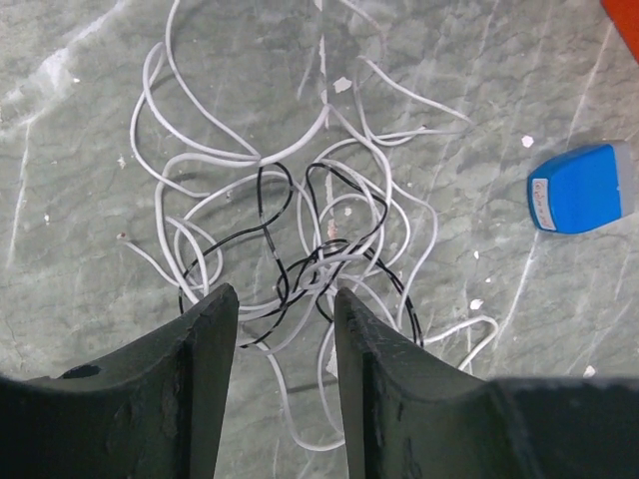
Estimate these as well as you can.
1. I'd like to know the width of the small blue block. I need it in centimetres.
5.8cm
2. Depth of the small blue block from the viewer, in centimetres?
22.6cm
